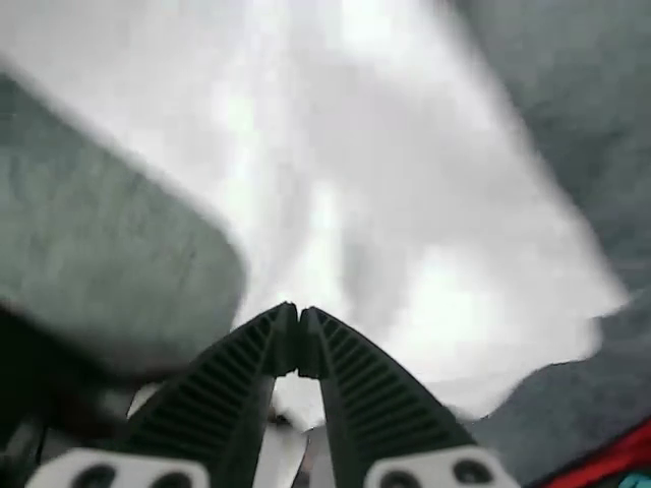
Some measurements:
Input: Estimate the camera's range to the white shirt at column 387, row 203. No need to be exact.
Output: 18 cm
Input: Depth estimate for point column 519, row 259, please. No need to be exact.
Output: 19 cm
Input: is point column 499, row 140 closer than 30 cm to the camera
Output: Yes
